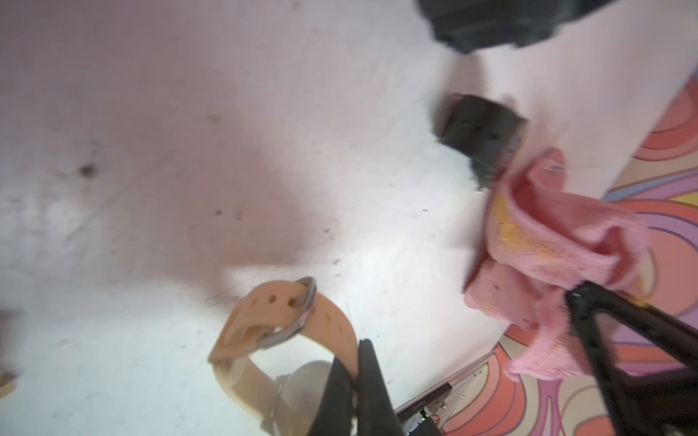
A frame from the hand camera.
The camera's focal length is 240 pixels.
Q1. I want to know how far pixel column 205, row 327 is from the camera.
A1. The distance from the camera to pixel column 205, row 327 is 3.9 inches.

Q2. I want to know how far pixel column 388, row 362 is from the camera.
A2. The distance from the camera to pixel column 388, row 362 is 8.8 inches.

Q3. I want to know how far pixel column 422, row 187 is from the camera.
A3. The distance from the camera to pixel column 422, row 187 is 5.1 inches.

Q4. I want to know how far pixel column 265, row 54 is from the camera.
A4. The distance from the camera to pixel column 265, row 54 is 2.6 inches.

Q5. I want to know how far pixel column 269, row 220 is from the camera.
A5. The distance from the camera to pixel column 269, row 220 is 3.6 inches.

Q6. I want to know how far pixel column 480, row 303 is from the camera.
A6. The distance from the camera to pixel column 480, row 303 is 8.8 inches.

